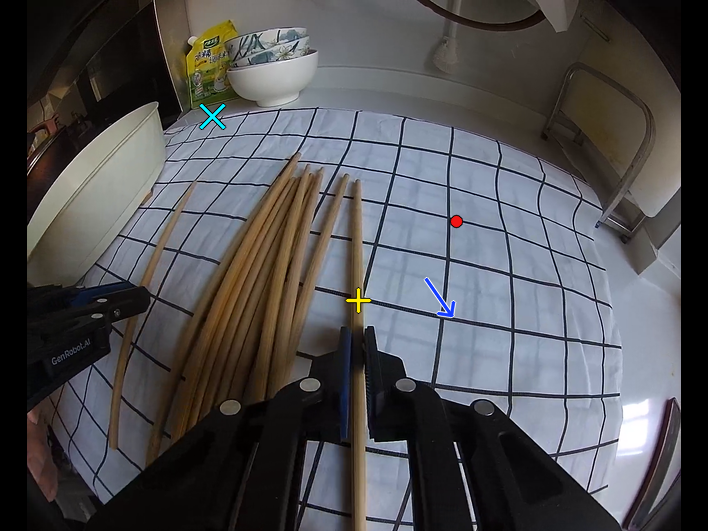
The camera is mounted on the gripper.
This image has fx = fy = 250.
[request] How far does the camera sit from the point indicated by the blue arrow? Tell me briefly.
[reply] Somewhere near 5.3 inches.
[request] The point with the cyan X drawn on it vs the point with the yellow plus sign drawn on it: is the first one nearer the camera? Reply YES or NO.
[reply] NO.
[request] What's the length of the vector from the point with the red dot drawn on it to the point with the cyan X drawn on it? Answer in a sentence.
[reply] That's roughly 16.2 inches.
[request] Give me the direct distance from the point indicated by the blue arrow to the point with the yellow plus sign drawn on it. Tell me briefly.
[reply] roughly 2.1 inches
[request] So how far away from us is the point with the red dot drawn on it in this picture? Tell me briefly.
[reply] 6.7 inches or so.
